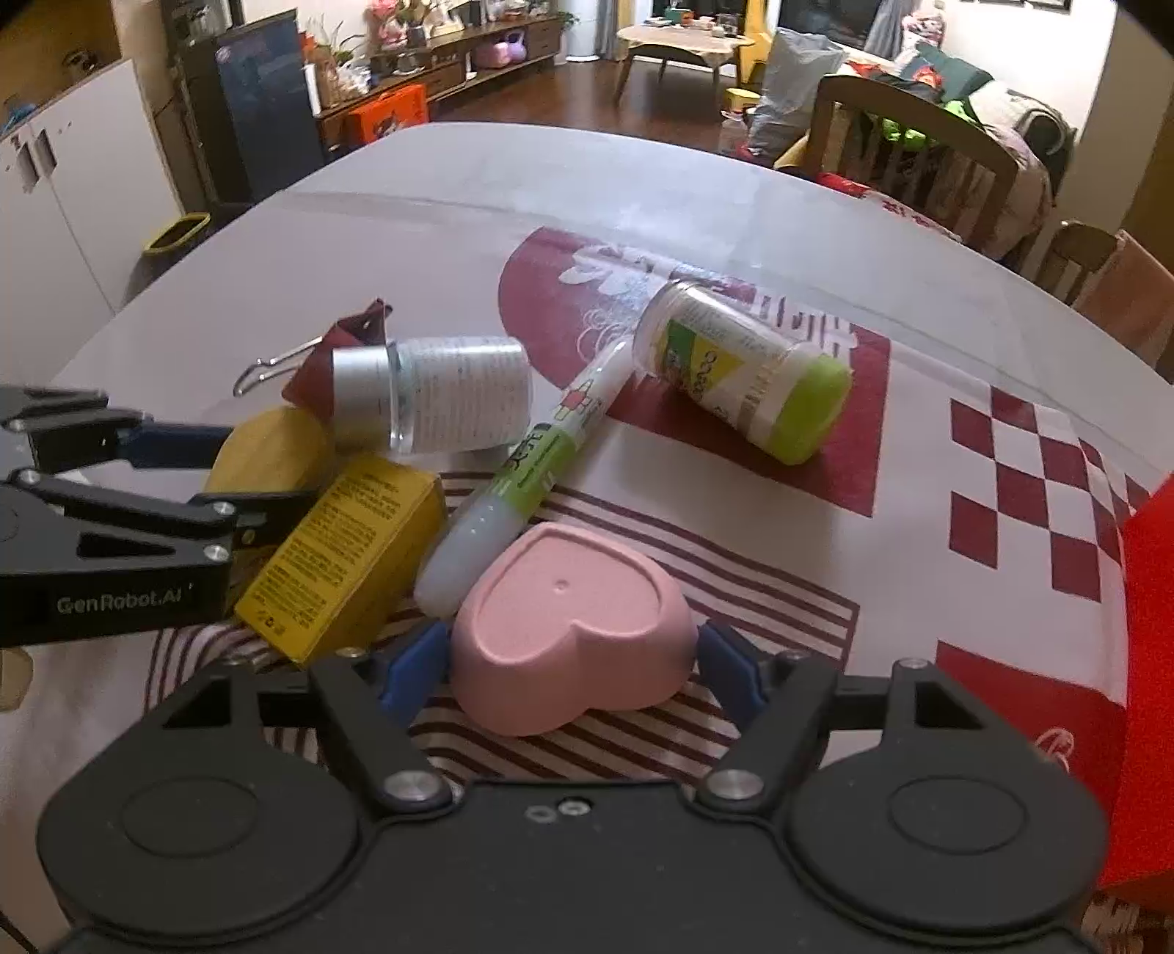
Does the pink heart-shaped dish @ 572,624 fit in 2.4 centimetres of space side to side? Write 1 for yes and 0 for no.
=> 0
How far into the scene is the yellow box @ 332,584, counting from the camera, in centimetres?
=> I'd estimate 14.2 centimetres.
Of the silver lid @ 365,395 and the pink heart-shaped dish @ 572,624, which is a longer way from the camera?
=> I think the silver lid.
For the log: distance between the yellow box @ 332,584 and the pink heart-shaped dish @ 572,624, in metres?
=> My estimate is 0.070 metres.
